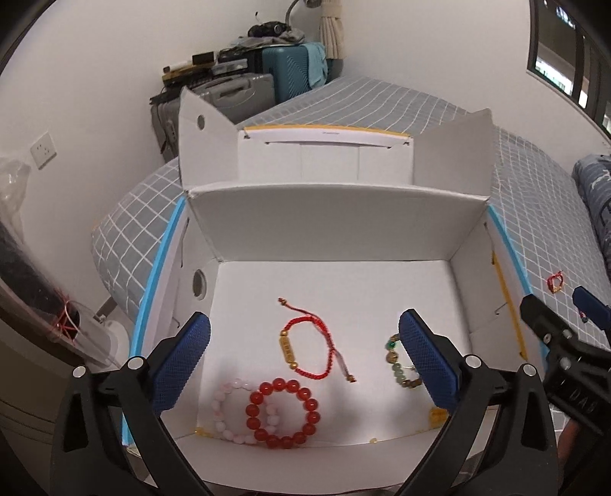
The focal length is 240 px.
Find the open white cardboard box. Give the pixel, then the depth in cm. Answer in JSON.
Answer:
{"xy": [336, 213], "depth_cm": 23.2}

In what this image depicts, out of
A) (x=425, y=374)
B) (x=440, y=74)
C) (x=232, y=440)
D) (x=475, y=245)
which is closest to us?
(x=425, y=374)

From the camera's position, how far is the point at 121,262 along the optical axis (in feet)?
1.005

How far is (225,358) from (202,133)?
0.262 m

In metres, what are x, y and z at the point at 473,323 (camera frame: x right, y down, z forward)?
(0.213, 0.092, 0.229)

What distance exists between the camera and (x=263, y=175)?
417 mm

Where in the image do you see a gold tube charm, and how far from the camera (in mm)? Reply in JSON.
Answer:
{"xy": [286, 350], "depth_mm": 230}

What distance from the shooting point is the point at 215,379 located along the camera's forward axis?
0.695 feet

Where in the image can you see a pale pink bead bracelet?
[228,410]

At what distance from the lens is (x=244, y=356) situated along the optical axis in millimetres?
229

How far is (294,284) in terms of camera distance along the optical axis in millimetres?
281

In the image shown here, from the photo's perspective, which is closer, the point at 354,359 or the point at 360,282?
the point at 354,359

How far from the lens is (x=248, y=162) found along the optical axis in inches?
16.18

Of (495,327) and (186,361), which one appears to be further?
(495,327)

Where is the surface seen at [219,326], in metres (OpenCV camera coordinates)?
(-0.097, 0.088, 0.248)

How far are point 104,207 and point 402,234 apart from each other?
3.162 ft

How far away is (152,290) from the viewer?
149mm

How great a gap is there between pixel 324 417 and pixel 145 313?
189 mm

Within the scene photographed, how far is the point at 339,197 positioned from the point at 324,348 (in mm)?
155

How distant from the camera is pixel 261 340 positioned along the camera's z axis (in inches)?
9.46
